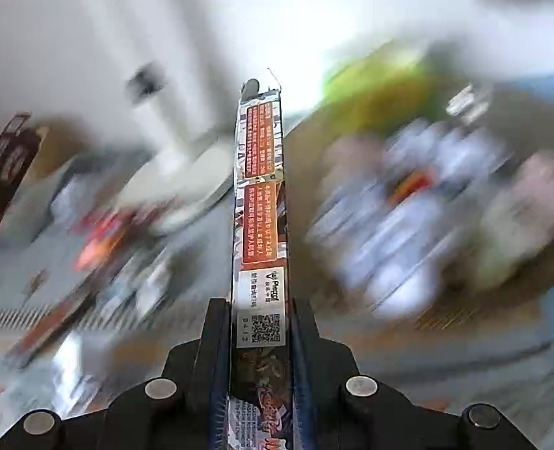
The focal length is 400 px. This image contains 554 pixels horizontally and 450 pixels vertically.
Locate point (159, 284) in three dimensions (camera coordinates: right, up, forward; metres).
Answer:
(-0.111, -0.057, 0.368)

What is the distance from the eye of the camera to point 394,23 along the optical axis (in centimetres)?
47.0

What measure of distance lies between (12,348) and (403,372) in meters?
0.39

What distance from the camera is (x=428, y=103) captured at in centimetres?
38.1

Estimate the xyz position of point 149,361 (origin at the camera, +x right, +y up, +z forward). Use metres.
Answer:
(-0.103, -0.114, 0.306)

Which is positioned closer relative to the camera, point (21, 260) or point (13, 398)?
point (13, 398)

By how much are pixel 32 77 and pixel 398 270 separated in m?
0.60

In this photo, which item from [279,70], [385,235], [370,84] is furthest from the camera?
[279,70]

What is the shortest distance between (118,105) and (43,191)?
0.18 metres

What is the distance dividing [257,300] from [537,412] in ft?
0.67

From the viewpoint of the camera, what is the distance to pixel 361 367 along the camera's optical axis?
0.26 meters

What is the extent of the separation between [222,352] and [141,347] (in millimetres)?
257

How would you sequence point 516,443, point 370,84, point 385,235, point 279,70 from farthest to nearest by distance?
point 279,70 > point 370,84 > point 385,235 > point 516,443

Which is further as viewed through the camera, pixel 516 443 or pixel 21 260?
pixel 21 260

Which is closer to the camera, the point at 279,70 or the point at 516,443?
the point at 516,443

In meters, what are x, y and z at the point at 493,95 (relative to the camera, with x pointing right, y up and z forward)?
(0.209, 0.120, 0.330)

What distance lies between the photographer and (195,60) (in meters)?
0.49

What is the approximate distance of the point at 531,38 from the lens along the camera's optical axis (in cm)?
45.7

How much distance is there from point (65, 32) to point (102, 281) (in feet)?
1.24

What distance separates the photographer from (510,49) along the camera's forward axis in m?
0.47

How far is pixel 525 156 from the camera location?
26.7 cm

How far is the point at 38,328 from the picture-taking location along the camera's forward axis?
369mm

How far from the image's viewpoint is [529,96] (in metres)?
0.30
